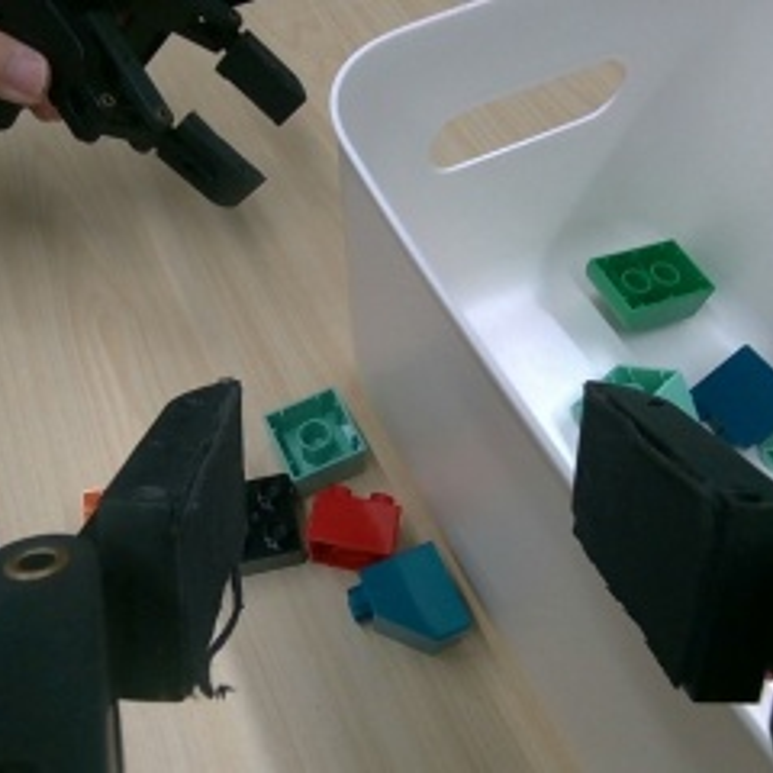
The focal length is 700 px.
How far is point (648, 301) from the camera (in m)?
0.30
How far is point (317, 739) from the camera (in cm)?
24.3
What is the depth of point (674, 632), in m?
0.07
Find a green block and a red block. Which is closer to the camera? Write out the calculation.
Green block: at (652, 281), depth ≈ 30.6 cm
Red block: at (352, 523), depth ≈ 24.9 cm
Compare the depths: 24.9 < 30.6
Closer to the camera: red block
